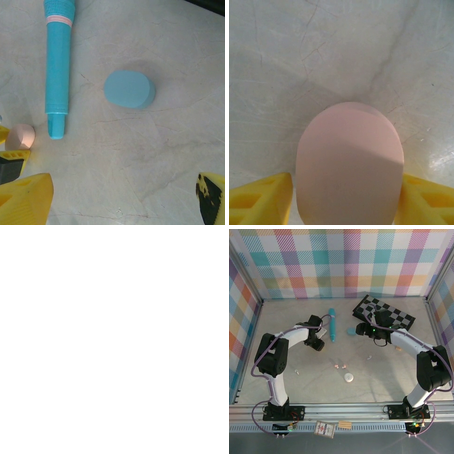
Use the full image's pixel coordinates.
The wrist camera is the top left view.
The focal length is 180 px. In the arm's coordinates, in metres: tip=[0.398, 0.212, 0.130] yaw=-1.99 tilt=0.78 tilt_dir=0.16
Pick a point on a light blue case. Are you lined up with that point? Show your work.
Light blue case: pixel (129, 89)
Spot straight below the gripper: (176, 162)
Offset right in the picture ≈ -0.041 m
Offset up in the picture ≈ 0.079 m
Picture right, in the arm's axes = (cos(yaw), sin(yaw)) = (cos(-1.99), sin(-1.99)) = (-0.407, -0.913)
Picture up, in the arm's axes = (-sin(yaw), cos(yaw)) = (0.913, -0.407)
Move = offset right · picture right + offset up · picture up = -0.041 · (-0.407, -0.913) + 0.079 · (0.913, -0.407) = (0.089, 0.005) m
Goal = tip + move = (0.398, 0.212) + (0.089, 0.005) = (0.487, 0.217) m
Length of the move = √(0.089² + 0.005²) = 0.089 m
Lined up (within 0.02 m)? 0.089 ≥ 0.02, so no
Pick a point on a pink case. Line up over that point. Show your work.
Pink case: pixel (22, 136)
Spot straight below the gripper: (176, 162)
Offset right in the picture ≈ -0.240 m
Offset up in the picture ≈ 0.035 m
Picture right, in the arm's axes = (cos(yaw), sin(yaw)) = (cos(-1.99), sin(-1.99)) = (-0.407, -0.913)
Picture up, in the arm's axes = (-sin(yaw), cos(yaw)) = (0.913, -0.407)
Move = offset right · picture right + offset up · picture up = -0.240 · (-0.407, -0.913) + 0.035 · (0.913, -0.407) = (0.130, 0.205) m
Goal = tip + move = (0.398, 0.212) + (0.130, 0.205) = (0.528, 0.417) m
Length of the move = √(0.130² + 0.205²) = 0.243 m
Lined up already (within 0.02 m)? 0.243 ≥ 0.02, so no
